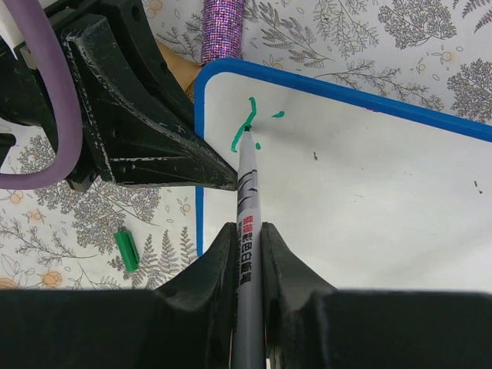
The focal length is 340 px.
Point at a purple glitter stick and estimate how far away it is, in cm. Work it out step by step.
Location: (215, 30)
Edge pixels: (203, 31), (241, 32)
Span in pixels = √((241 - 203)² + (32 - 31)²) = 38 px
Real span ≈ 3.5 cm
Depth = focal length · real span / span in pixels = 340 · 3.5 / 38 = 31.3 cm
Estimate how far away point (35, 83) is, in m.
0.152
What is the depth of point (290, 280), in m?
0.082
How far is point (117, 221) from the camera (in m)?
0.340
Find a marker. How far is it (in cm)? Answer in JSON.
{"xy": [251, 302], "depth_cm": 10.1}
